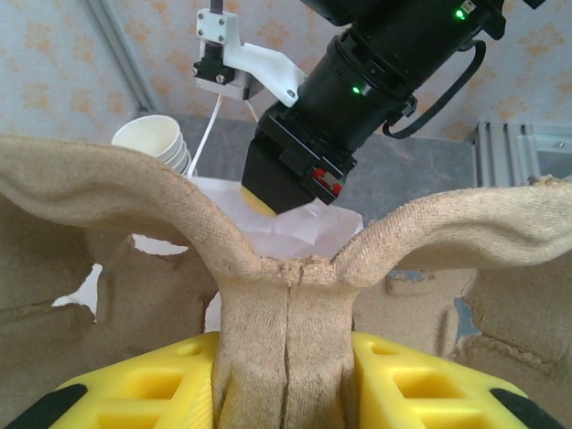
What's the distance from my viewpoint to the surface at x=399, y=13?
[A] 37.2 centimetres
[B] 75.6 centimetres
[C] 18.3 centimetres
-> C
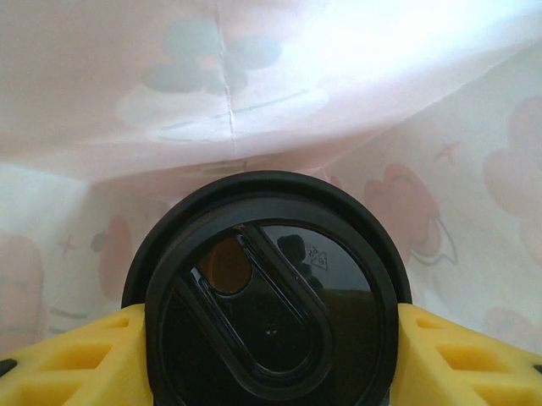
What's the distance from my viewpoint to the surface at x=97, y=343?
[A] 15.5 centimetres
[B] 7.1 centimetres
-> B
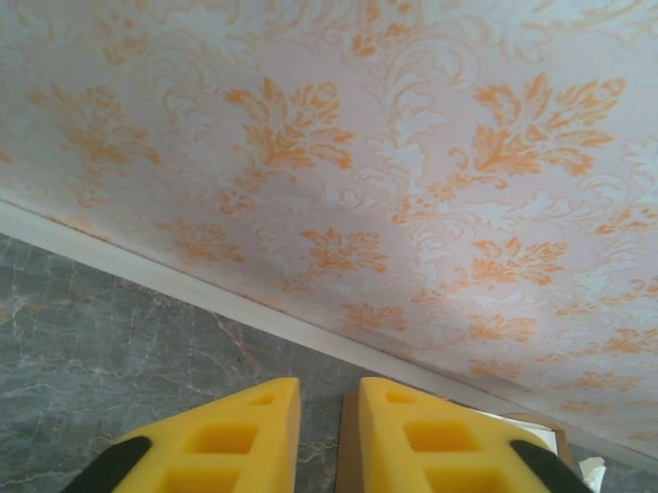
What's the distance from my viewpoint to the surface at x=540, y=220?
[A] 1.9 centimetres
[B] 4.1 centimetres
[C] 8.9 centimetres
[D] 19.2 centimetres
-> D
